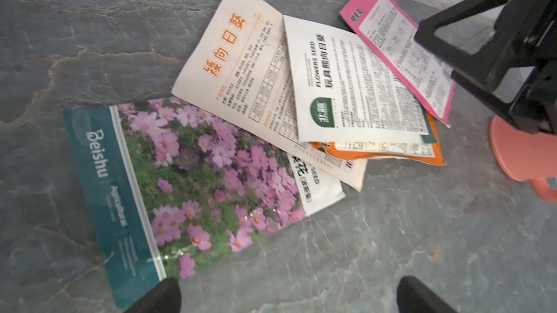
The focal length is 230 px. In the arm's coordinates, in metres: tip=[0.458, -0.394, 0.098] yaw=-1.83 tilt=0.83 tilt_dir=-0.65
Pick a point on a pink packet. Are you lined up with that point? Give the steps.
Pink packet: pixel (378, 20)
Where the gripper would land if lowered straight down: (244, 267)
Offset right in the image: about 0.141 m
Offset up in the image: about 0.244 m
Image right, in the arm's axes = (cos(yaw), sin(yaw)) = (cos(-1.83), sin(-1.83)) = (-0.256, -0.967)
Image up, in the arm's axes = (-sin(yaw), cos(yaw)) = (0.967, -0.256)
Move = offset right * image right + offset up * image up = 0.141 * (-0.256, -0.967) + 0.244 * (0.967, -0.256) = (0.200, -0.199) m
Goal = tip + move = (0.458, -0.394) + (0.200, -0.199) = (0.658, -0.593) m
Distance to move = sqrt(0.200^2 + (-0.199)^2) = 0.282 m
Lined up (within 0.02 m)? 0.282 >= 0.02, so no
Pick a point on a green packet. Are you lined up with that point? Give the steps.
Green packet: pixel (191, 188)
Where the gripper would land if lowered straight down: (244, 267)
Offset right in the image: about -0.040 m
Offset up in the image: about 0.050 m
Image right, in the arm's axes = (cos(yaw), sin(yaw)) = (cos(-1.83), sin(-1.83)) = (-0.256, -0.967)
Image up, in the arm's axes = (-sin(yaw), cos(yaw)) = (0.967, -0.256)
Move = offset right * image right + offset up * image up = -0.040 * (-0.256, -0.967) + 0.050 * (0.967, -0.256) = (0.059, 0.026) m
Goal = tip + move = (0.458, -0.394) + (0.059, 0.026) = (0.517, -0.368) m
Distance to move = sqrt(0.059^2 + 0.026^2) = 0.064 m
Lined up (within 0.02 m)? 0.064 >= 0.02, so no
